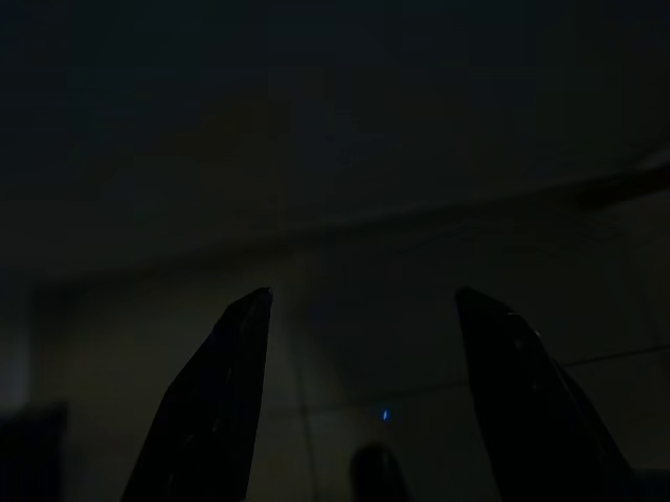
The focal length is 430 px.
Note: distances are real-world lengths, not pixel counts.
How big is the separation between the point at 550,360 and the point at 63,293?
1000 millimetres

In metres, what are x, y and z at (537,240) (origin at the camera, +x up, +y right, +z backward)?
(0.020, 0.401, -0.858)

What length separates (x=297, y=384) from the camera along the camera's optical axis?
71.5 cm

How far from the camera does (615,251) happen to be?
85.1 centimetres

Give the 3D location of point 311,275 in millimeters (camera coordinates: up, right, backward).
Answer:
(-49, -53, -827)

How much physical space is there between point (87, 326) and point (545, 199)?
0.969 meters

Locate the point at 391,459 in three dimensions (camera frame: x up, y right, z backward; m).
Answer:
(-0.319, 0.079, -0.646)

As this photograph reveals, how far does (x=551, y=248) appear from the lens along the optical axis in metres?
0.854

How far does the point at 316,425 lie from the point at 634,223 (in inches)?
29.44

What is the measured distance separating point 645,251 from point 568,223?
157mm

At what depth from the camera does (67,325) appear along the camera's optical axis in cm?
85.1

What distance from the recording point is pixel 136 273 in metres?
0.874

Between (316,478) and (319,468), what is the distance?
1.5 cm

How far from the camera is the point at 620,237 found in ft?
2.818

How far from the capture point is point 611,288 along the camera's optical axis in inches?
32.78

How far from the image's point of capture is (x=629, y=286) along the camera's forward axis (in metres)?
0.834

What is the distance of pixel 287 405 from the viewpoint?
2.280 ft
